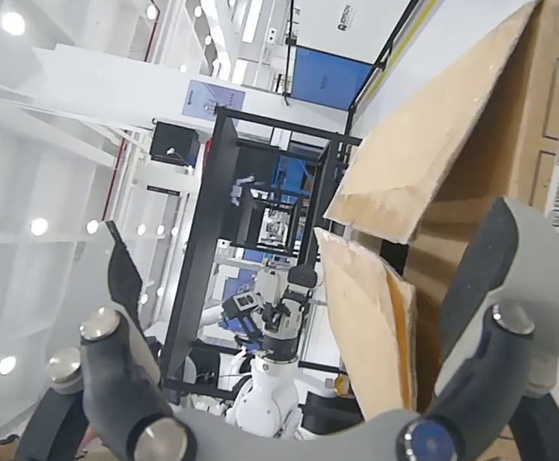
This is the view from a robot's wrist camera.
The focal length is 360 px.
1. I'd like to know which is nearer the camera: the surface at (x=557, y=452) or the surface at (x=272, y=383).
The surface at (x=557, y=452) is closest.
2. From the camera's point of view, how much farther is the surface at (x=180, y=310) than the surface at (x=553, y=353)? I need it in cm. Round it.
94 cm farther.
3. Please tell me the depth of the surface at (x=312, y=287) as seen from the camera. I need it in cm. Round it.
Around 65 cm.
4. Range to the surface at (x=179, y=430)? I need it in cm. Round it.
Somewhere near 7 cm.
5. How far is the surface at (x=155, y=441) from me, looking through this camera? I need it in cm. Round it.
The surface at (x=155, y=441) sits about 7 cm away.
